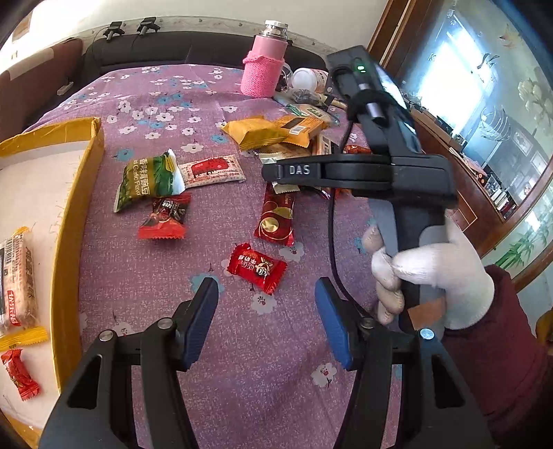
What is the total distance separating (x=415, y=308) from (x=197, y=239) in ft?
0.589

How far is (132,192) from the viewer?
0.155m

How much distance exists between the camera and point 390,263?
12.4 cm

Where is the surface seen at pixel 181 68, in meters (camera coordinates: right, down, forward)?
(-0.248, -0.464, 0.459)

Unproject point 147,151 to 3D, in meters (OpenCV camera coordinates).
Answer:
(-0.143, -0.091, 0.218)

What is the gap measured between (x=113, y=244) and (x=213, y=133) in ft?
0.657

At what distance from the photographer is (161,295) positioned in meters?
0.133

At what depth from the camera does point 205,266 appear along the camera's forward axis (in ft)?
0.517

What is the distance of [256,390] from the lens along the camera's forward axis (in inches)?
4.27

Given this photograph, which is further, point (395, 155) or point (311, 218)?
point (311, 218)

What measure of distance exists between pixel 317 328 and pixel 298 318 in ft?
0.056

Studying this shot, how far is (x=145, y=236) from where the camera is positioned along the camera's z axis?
14.1 centimetres

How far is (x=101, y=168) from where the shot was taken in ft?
0.598

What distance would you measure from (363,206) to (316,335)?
0.189 meters

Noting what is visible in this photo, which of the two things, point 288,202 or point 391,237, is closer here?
point 391,237

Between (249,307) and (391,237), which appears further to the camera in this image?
(249,307)

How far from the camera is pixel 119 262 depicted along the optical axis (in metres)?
0.135
